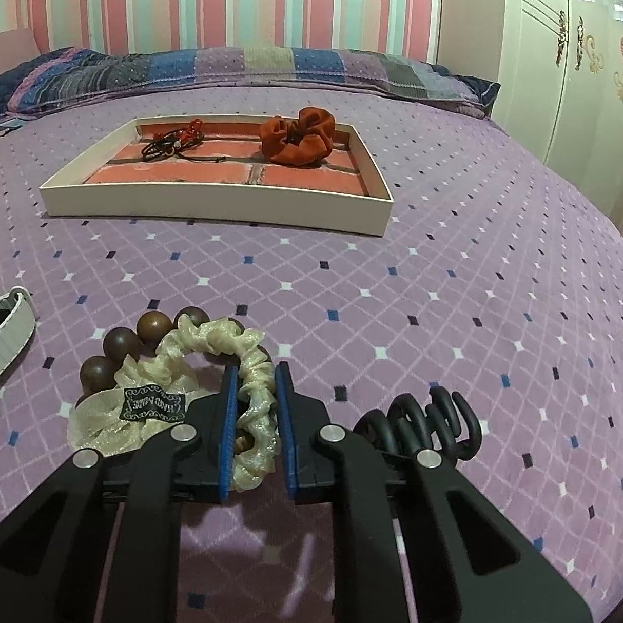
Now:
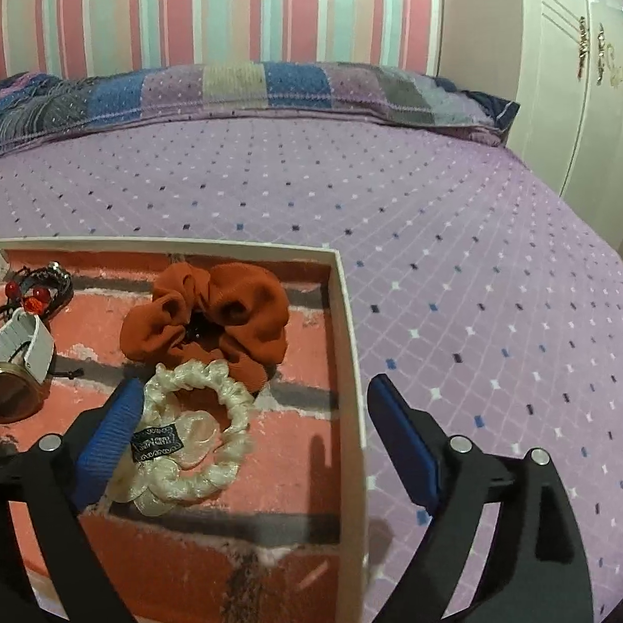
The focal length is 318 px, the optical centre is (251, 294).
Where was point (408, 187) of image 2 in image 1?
[397, 124]
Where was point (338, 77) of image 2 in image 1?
[349, 60]
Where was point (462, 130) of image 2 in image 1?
[451, 103]
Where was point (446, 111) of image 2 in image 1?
[437, 89]
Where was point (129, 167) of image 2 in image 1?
[204, 105]
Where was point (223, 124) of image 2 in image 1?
[263, 89]
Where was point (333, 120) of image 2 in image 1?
[347, 92]
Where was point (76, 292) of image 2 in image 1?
[204, 142]
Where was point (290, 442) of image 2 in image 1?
[339, 180]
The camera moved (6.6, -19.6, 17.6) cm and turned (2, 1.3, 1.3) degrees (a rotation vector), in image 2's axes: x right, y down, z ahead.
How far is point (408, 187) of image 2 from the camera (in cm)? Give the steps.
In image 1: (397, 124)
Lens distortion: too large to triangulate
Depth by eye ≈ 39.2 cm
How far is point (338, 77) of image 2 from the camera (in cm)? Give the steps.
In image 1: (349, 60)
Lens distortion: too large to triangulate
Depth by eye ≈ 68.4 cm
